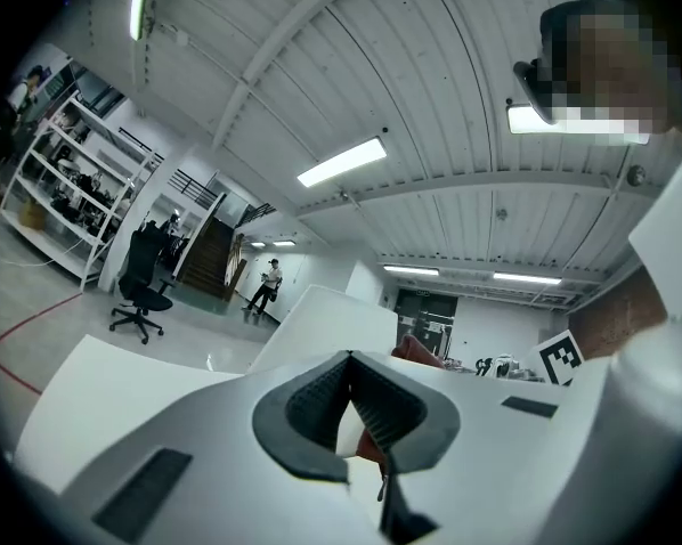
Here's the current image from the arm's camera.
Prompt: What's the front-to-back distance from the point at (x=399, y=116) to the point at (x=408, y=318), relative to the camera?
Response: Taking the point at (x=399, y=116) as the reference, the point at (x=408, y=318) is farther away by 3.4 m.

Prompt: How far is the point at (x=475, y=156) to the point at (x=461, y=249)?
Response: The 3D distance between the point at (x=475, y=156) and the point at (x=461, y=249) comes to 1.9 m.

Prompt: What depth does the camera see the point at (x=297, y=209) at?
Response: In camera coordinates, the point at (x=297, y=209) has a depth of 3.6 m.

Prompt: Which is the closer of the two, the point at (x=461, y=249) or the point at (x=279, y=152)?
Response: Between the point at (x=461, y=249) and the point at (x=279, y=152), the one closer to the camera is the point at (x=279, y=152).

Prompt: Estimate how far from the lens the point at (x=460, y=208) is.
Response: The point at (x=460, y=208) appears at a camera distance of 2.0 m.

